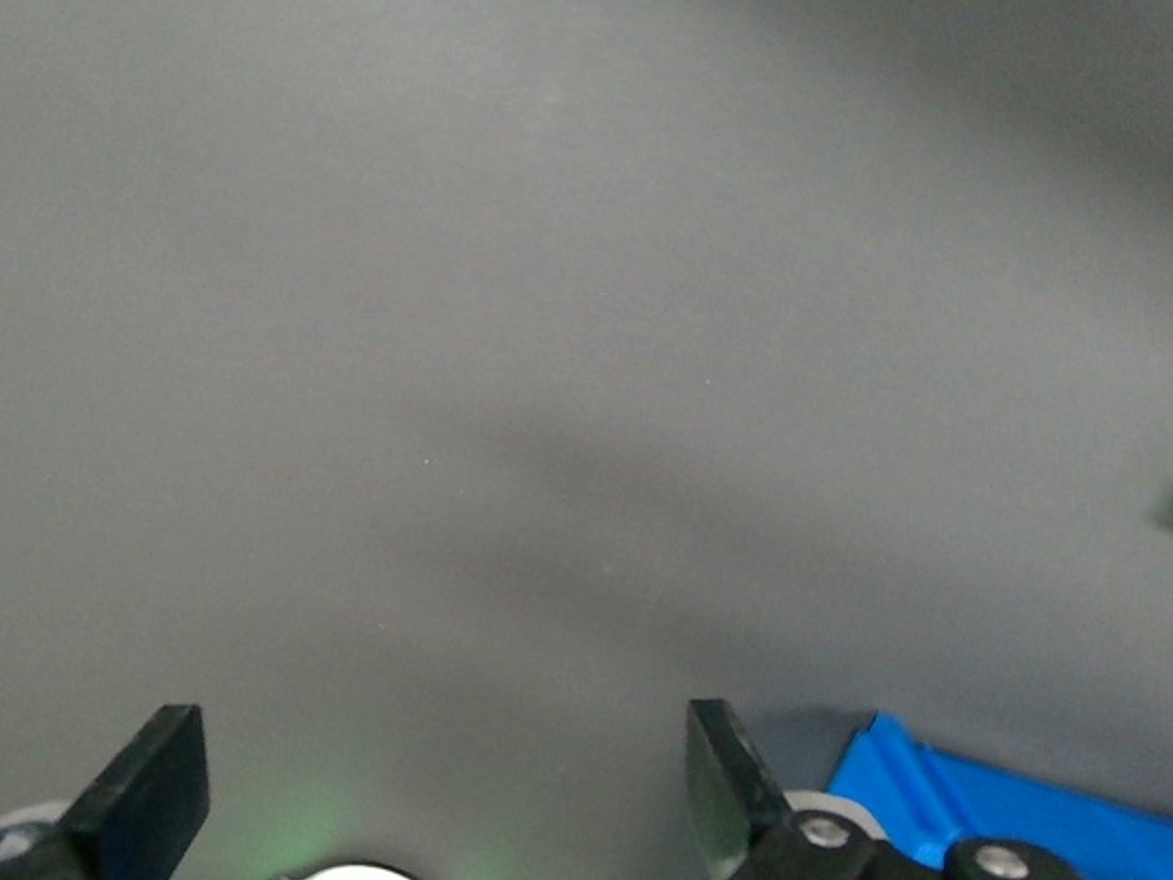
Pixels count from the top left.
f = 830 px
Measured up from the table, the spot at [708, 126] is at 0 mm.
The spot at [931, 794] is 93 mm above the table.
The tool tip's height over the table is 442 mm.
